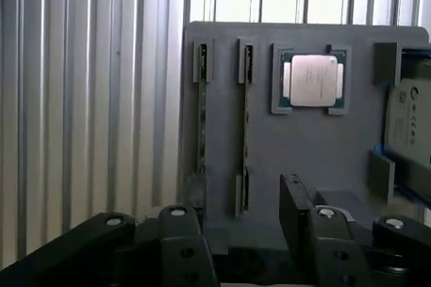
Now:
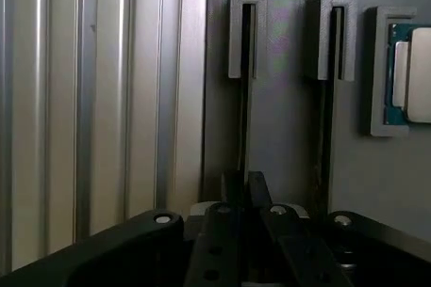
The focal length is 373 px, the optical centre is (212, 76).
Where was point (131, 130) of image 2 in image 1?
[140, 112]
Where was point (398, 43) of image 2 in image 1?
[285, 63]
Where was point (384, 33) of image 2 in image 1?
[277, 58]
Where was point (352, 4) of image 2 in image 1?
[255, 43]
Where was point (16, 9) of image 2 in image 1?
[75, 44]
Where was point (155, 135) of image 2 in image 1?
[153, 114]
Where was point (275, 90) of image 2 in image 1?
[220, 89]
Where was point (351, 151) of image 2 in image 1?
[263, 122]
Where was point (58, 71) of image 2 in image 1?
[99, 79]
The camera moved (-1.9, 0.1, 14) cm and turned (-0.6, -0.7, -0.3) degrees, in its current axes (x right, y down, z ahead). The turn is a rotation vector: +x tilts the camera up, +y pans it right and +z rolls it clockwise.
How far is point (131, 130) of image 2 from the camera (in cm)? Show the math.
Same point in image 1: (140, 112)
Lens distortion: small
With the camera's turn undone = (140, 112) rotated by (0.6, 0.7, 0.3) degrees = (145, 108)
Parallax in y = 108 - 130 = -22 px
Pixels from centre = 108 - 76 = 32 px
Depth = (focal length * move down - pixels from centre * move ahead) / parallax = (373 * 0.1 - 32 * 14) / (-22) = (37.3 - 448) / (-22) = -410.7 / (-22) = 18.7 cm
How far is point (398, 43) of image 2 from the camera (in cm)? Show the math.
Same point in image 1: (285, 63)
Lens distortion: small
With the camera's turn undone = (285, 63) rotated by (0.6, 0.7, 0.3) degrees = (290, 59)
Parallax in x = 290 - 398 = -108 px
Pixels from centre = 290 - 212 = 78 px
Depth = (focal length * move right - pixels from centre * move ahead) / parallax = (373 * (-1.9) - 78 * 14) / (-108) = (-708.7 - 1092) / (-108) = -1800.7 / (-108) = 16.7 cm
